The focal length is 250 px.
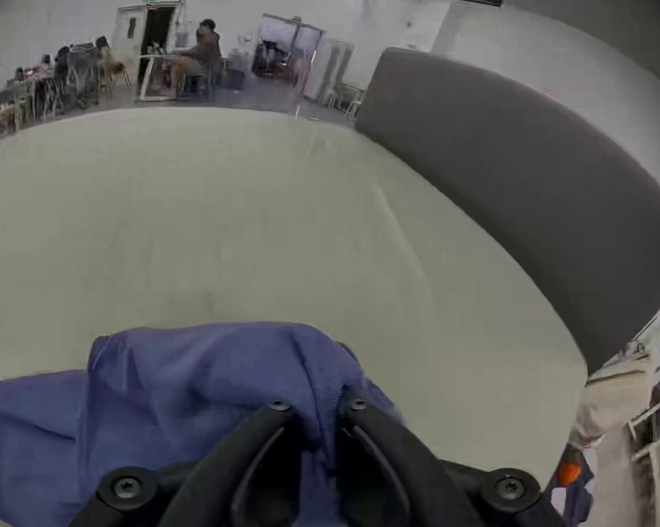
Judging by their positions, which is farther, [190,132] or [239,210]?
[190,132]

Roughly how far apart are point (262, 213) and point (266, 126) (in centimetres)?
58.5

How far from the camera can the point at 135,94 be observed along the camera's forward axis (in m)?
2.868

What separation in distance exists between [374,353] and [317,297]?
9.0 centimetres

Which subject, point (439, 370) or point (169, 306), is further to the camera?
point (439, 370)

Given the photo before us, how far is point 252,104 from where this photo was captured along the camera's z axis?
372.1 cm

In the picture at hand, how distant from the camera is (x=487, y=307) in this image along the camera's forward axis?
1.302 feet

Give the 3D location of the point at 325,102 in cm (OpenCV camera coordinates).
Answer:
(-7.0, -405.6, 549.5)

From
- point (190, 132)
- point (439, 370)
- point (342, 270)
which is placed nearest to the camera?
point (439, 370)

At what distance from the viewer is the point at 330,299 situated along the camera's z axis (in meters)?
0.289

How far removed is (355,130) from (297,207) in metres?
1.007

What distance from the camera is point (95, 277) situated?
19.5 centimetres

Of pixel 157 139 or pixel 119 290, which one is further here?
pixel 157 139

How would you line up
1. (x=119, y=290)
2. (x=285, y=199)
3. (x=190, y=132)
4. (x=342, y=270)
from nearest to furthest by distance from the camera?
(x=119, y=290)
(x=342, y=270)
(x=285, y=199)
(x=190, y=132)

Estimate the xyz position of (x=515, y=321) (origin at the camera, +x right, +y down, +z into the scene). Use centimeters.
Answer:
(36.8, 10.8, 40.0)

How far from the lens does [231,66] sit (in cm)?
424.7

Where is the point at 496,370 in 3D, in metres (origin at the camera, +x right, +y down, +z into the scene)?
(0.243, 0.150, 0.291)

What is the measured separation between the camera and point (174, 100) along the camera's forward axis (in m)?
2.828

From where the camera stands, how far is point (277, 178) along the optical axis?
483mm

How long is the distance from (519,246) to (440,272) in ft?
1.349

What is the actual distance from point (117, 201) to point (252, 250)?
0.805ft

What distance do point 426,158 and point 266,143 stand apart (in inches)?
23.67

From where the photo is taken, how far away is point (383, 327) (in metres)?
0.284
